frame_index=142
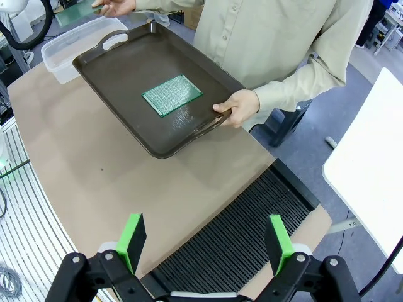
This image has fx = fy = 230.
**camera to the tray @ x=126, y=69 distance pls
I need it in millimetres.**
approximately 543 mm

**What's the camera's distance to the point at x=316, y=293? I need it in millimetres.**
approximately 89 mm

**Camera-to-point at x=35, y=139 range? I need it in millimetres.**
approximately 601 mm

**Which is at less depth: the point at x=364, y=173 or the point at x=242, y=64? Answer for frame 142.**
the point at x=242, y=64

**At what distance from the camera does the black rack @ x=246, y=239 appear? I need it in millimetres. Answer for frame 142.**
approximately 542 mm

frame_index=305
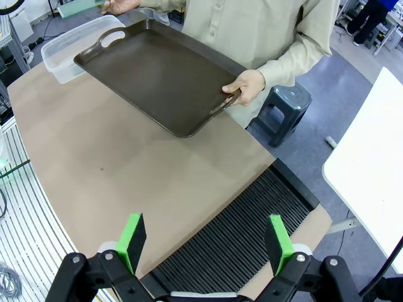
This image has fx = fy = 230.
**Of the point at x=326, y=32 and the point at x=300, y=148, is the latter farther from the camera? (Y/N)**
Y

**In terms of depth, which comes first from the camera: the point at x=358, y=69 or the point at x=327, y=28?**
the point at x=327, y=28

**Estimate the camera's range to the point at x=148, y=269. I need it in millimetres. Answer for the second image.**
approximately 500 mm

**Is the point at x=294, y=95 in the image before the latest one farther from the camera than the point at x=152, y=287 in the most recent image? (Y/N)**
Y

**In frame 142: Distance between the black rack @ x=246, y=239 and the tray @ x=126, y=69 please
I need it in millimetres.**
approximately 537 mm

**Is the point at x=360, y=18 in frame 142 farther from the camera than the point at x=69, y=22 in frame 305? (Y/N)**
N

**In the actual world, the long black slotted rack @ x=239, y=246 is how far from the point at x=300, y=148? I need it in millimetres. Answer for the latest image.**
approximately 1446 mm

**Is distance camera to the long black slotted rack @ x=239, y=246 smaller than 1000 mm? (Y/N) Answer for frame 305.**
Y

